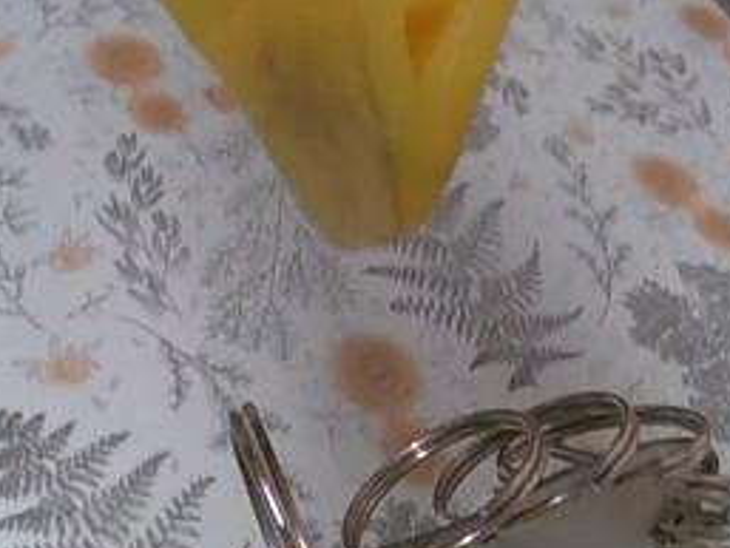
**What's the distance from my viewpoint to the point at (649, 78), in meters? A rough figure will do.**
0.69 m

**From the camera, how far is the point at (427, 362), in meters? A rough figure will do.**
0.50 m

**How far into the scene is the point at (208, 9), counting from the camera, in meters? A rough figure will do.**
0.09 m

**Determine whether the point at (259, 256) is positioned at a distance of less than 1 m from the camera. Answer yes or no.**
Yes

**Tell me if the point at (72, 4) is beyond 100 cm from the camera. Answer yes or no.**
No

